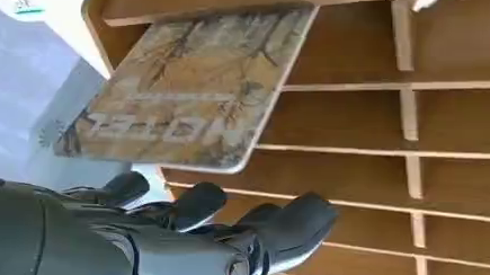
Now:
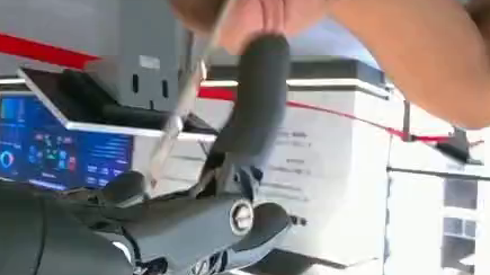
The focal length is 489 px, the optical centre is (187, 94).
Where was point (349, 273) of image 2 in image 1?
out of view
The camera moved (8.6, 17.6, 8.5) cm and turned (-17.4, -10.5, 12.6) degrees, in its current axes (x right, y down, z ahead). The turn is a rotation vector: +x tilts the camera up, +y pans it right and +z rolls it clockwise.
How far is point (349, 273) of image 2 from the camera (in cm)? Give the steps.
In image 1: out of view, so can't triangulate
Depth ≈ 435.5 cm
